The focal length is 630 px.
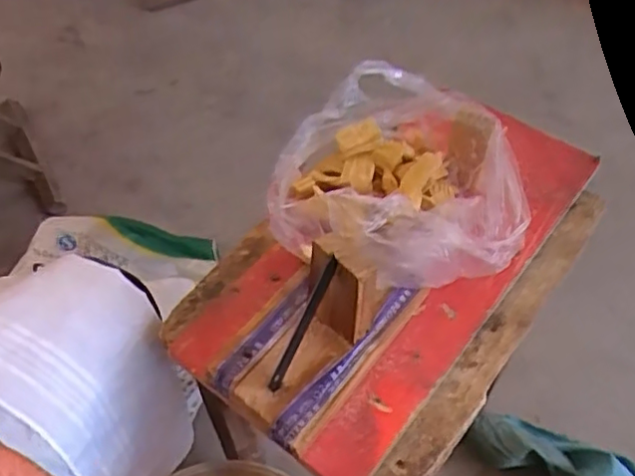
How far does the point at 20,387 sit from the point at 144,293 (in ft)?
0.37

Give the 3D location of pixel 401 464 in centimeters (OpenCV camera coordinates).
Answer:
(5.6, 15.1, 42.2)

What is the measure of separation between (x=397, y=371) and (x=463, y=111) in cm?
21.4

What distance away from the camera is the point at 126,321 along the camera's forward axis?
0.48 m

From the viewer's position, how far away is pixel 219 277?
503 millimetres

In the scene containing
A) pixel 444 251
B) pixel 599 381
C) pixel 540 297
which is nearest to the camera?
pixel 444 251

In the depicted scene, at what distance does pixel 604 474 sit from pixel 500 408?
0.15 meters

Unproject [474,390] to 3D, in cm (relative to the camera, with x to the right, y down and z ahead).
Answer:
(11.2, 11.0, 45.5)

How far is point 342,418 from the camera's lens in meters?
0.43

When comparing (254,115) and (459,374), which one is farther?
(254,115)

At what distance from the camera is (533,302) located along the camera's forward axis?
19.79 inches

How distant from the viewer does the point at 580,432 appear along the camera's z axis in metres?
0.90

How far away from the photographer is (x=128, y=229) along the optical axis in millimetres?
865

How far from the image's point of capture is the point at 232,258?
517 mm

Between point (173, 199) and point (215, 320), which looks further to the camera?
point (173, 199)

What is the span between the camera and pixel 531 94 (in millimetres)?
1370

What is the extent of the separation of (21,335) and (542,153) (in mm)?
451

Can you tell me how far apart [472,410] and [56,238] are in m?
0.57

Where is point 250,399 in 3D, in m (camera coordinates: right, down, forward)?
(-0.044, 0.107, 0.419)

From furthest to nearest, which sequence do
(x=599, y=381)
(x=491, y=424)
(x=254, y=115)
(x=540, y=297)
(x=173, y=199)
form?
(x=254, y=115) → (x=173, y=199) → (x=599, y=381) → (x=491, y=424) → (x=540, y=297)

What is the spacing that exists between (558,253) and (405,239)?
14.0cm

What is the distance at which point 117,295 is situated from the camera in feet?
1.57

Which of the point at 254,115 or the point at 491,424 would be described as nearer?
the point at 491,424
